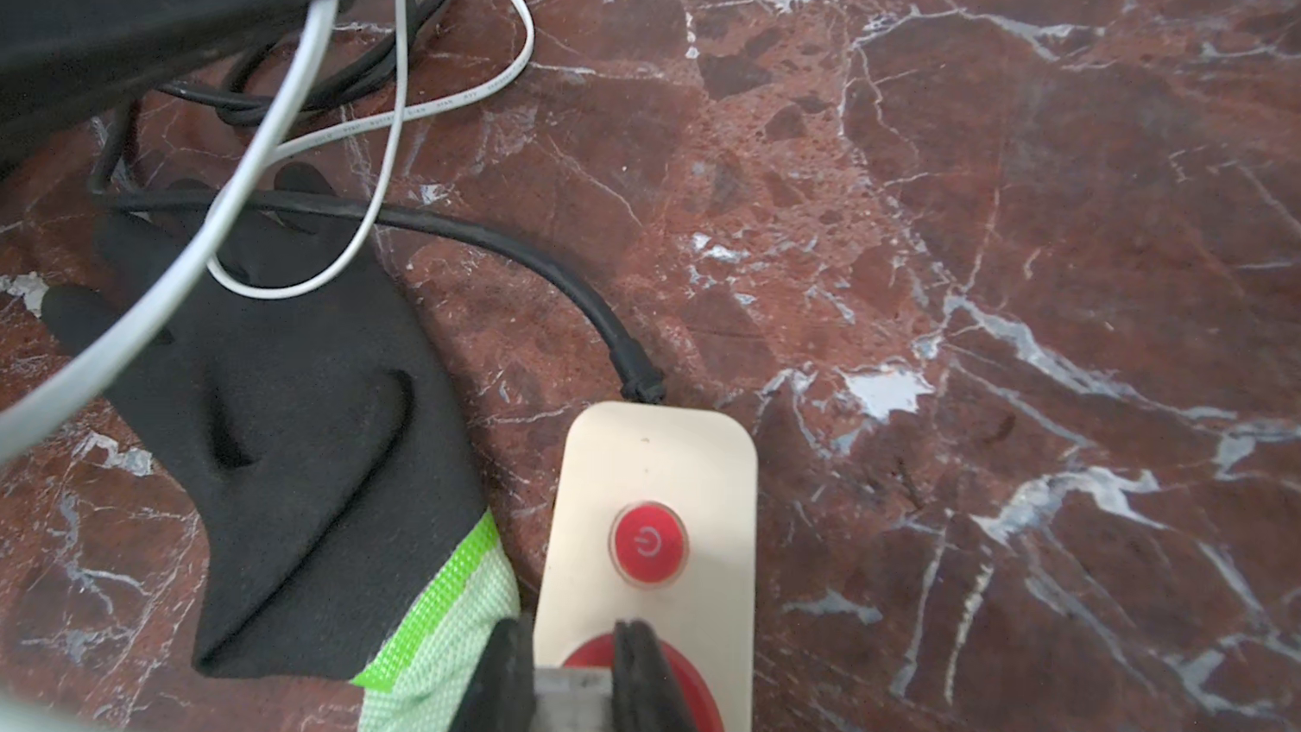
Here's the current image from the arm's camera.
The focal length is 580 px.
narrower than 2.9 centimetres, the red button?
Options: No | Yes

Yes

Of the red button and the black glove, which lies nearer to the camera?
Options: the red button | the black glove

the red button

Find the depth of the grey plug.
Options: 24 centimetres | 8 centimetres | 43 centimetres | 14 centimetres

8 centimetres

